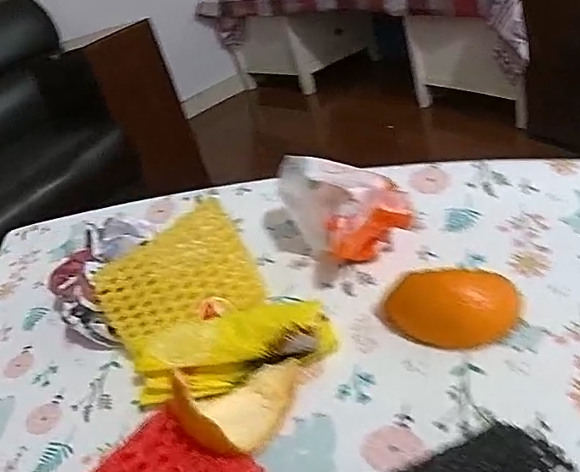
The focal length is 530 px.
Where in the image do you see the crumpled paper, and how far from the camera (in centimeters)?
(92, 276), 26.5 centimeters

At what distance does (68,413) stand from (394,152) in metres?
1.33

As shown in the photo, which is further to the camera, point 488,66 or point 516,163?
point 488,66

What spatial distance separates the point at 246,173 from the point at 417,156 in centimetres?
50.1

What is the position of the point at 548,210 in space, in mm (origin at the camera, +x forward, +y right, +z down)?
(278, 148, -21)

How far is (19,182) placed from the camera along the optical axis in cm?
108.6

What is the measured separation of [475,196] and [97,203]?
1.04 metres

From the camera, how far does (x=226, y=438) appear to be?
0.600ft

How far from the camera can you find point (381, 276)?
267mm

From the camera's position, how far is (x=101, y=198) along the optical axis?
1184mm

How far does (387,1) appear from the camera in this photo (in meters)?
1.47

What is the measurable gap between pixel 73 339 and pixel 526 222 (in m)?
0.27

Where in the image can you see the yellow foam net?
(184, 276)

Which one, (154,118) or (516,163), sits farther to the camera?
(154,118)

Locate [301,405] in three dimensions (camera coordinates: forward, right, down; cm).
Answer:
(21.3, 0.5, 7.1)

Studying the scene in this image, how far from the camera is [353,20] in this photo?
2048mm

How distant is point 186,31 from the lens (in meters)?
2.02

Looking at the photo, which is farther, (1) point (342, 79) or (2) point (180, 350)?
(1) point (342, 79)

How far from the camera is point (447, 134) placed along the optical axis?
1487mm
